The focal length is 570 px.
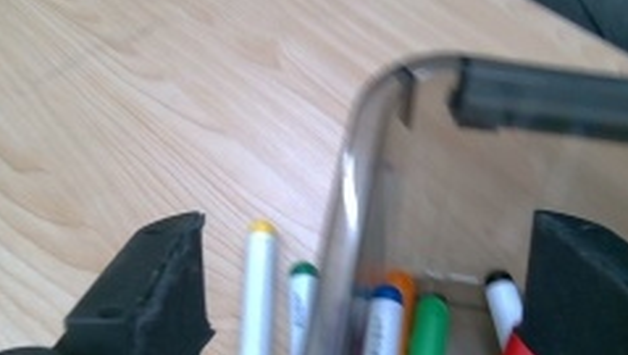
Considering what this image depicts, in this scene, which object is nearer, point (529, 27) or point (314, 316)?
point (314, 316)

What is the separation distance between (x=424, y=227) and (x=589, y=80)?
11.0cm

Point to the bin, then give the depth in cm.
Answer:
(603, 159), 22.2 cm

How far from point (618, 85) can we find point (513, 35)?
0.218m

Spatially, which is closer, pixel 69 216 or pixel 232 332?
pixel 232 332

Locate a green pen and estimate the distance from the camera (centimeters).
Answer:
(426, 351), 24.4 centimeters

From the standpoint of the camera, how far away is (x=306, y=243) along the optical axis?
30.7 centimetres

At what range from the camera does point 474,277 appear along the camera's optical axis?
0.966ft

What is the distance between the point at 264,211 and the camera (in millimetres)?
320

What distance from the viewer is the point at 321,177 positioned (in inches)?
13.14

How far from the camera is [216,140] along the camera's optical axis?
0.351m

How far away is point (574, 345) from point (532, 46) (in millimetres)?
355

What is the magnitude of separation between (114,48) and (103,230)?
0.487 feet

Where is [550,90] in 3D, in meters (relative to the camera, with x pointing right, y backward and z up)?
(0.084, -0.203, 0.030)

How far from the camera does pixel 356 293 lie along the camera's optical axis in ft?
0.523

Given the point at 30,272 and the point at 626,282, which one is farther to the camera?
the point at 30,272

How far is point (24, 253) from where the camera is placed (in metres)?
0.305

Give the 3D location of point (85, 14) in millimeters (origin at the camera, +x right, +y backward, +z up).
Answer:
(-166, -423, 118)

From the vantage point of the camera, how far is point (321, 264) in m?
0.155
